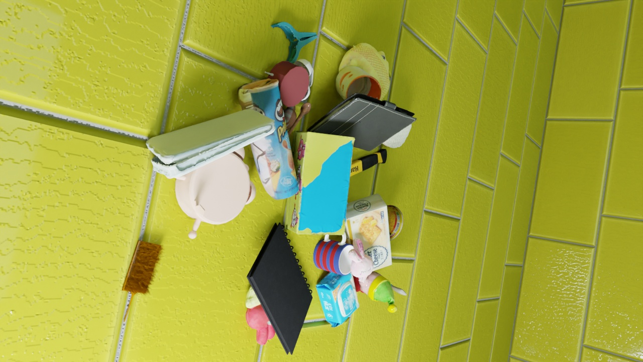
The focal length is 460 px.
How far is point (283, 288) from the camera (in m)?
0.97
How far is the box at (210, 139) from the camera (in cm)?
77.1
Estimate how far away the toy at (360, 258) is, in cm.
108.5
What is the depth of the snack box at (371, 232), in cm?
114.9
